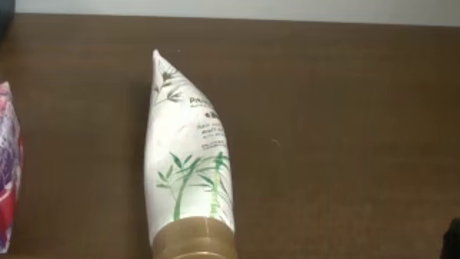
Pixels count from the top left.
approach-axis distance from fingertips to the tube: 17 centimetres.
